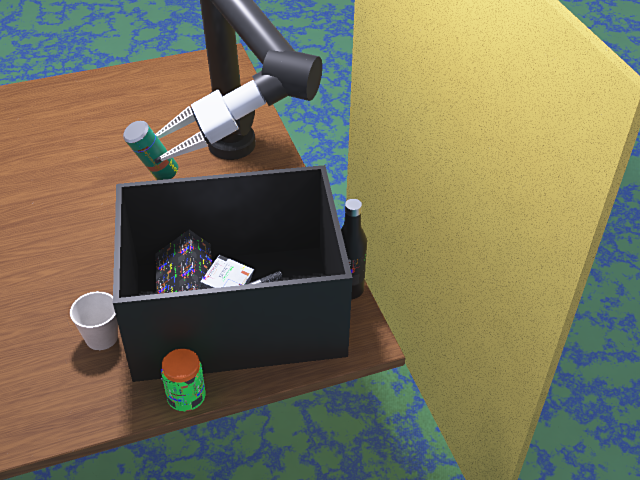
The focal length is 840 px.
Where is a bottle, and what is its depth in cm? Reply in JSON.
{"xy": [355, 245], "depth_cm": 157.9}
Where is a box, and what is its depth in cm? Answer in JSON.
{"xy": [226, 274], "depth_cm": 157.9}
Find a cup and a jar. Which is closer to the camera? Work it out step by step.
Cup: at (93, 315), depth ≈ 160.3 cm
Jar: at (183, 380), depth ≈ 142.6 cm
Depths: 142.6 < 160.3
Answer: jar
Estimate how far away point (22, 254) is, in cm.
176.1
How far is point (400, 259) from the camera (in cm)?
252.8
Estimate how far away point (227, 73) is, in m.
1.833
